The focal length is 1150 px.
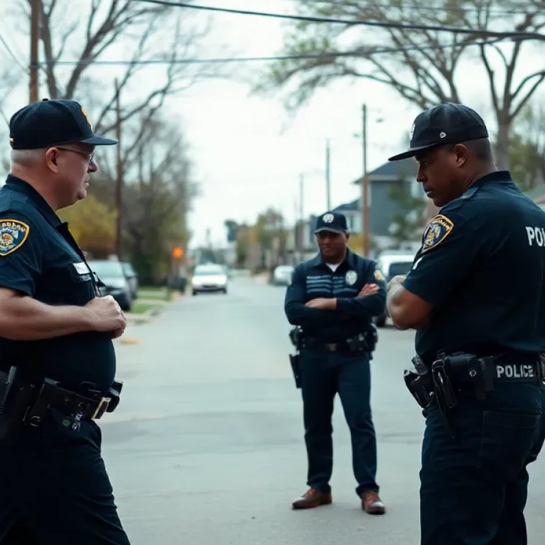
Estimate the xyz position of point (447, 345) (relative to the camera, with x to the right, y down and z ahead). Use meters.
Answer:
(0.58, 0.24, 3.81)

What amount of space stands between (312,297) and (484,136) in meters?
3.78

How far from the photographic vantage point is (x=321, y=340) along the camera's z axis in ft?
24.5

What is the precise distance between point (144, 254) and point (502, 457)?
71.3 metres

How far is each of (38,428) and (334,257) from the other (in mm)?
4294

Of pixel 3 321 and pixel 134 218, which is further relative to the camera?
pixel 134 218

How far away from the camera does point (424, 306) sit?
3731mm

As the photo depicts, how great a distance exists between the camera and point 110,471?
8.98 meters

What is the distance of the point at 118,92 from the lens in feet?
138

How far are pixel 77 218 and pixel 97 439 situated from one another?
178 feet

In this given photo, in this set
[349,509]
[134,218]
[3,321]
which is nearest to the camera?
[3,321]

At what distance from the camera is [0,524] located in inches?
145

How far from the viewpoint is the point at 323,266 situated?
768 centimetres

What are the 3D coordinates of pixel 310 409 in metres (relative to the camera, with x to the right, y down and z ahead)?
(0.25, 0.90, 7.47)

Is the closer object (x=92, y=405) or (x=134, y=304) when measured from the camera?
(x=92, y=405)

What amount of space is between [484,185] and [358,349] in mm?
3668

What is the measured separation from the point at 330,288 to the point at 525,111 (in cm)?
7426

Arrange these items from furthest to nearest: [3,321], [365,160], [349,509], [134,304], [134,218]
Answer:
[134,218], [365,160], [134,304], [349,509], [3,321]

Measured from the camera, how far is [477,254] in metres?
3.71

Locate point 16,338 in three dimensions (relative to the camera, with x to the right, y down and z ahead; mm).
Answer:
(-771, 200, 3449)

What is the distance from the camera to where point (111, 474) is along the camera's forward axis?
28.8 feet

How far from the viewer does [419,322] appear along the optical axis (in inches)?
149

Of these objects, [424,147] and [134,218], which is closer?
[424,147]
